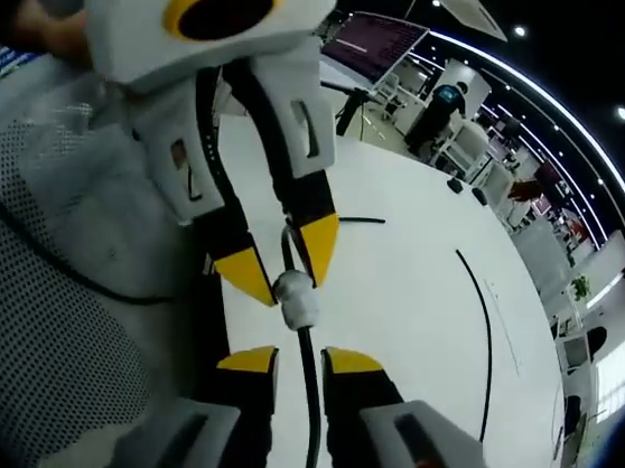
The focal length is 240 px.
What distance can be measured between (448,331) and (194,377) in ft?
1.169

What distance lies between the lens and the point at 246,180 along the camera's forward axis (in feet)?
1.105

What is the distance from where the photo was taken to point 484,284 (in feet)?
1.456

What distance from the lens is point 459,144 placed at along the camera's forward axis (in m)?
2.395

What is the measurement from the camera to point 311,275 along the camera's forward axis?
12.4 centimetres

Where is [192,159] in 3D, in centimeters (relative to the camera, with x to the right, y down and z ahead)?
(-4.5, -2.9, 7.8)

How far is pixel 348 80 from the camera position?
1.617 ft

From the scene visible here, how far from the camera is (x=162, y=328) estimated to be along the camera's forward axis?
0.567 feet

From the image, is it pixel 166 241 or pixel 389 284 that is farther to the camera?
pixel 389 284

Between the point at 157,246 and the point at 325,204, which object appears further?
the point at 157,246

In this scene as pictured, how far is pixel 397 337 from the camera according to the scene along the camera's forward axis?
0.877 ft

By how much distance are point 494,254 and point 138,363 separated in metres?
0.857

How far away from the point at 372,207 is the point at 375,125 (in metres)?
3.860

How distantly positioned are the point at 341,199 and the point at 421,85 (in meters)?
5.989

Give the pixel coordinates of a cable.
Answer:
[313, 446]

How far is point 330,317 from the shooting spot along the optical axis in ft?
0.828

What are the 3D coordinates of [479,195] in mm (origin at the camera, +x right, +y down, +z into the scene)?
(754, -183, 862)

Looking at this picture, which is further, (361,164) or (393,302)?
(361,164)
